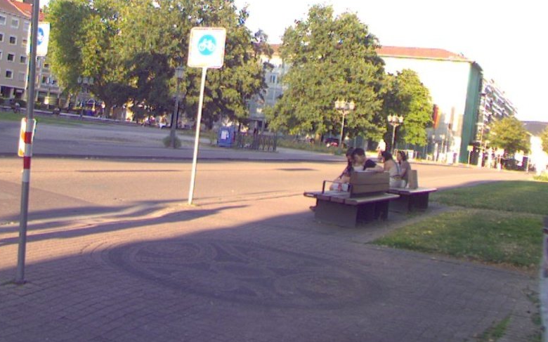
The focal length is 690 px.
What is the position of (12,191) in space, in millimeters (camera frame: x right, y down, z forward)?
(-4268, 329, 10929)

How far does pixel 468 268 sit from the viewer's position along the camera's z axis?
8705 millimetres

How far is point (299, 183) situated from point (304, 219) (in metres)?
9.74

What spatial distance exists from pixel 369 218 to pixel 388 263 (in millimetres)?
3927

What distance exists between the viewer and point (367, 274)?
7.80 metres

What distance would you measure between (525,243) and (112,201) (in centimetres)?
644

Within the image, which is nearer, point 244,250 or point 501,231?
point 244,250

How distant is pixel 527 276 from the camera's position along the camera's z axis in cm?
869

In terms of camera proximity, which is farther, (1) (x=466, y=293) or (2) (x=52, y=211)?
(2) (x=52, y=211)

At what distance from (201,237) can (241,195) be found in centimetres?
604

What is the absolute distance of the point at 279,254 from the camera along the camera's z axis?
27.3ft

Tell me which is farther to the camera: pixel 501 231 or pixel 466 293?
pixel 501 231

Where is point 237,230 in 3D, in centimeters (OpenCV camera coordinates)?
(-51, 78, 954)

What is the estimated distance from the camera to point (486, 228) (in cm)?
1195

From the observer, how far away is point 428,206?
1687cm

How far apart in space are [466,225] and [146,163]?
36.1ft

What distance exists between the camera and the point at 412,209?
15.5 meters

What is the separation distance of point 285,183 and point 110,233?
41.1ft

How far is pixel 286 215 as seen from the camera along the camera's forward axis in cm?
1172

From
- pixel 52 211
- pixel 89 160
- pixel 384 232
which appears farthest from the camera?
pixel 89 160

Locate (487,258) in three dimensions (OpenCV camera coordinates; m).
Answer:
(2.63, 1.04, 9.19)

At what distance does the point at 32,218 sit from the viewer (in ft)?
30.0

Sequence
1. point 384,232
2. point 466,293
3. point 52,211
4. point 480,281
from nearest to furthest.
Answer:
point 466,293
point 480,281
point 52,211
point 384,232
